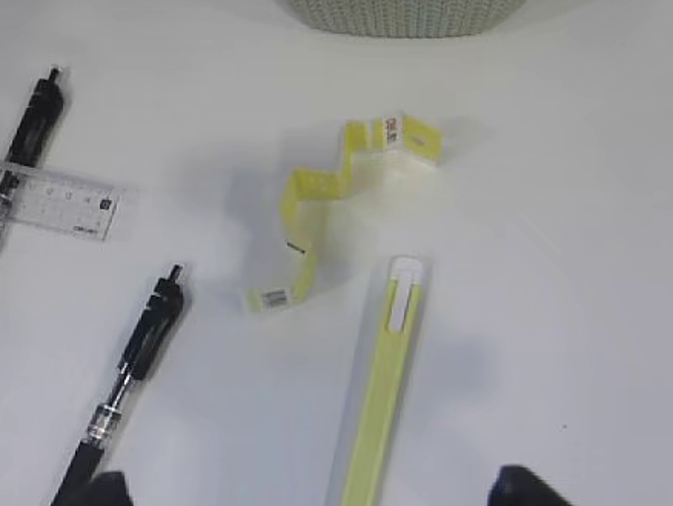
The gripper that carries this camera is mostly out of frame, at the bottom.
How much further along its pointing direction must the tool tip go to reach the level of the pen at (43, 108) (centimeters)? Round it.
31 cm ahead.
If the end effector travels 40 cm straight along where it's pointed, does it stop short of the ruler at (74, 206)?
no
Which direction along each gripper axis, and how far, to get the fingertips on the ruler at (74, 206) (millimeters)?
The gripper should go 108 mm to the left, 25 mm down and 269 mm forward.
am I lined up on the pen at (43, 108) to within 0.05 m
no
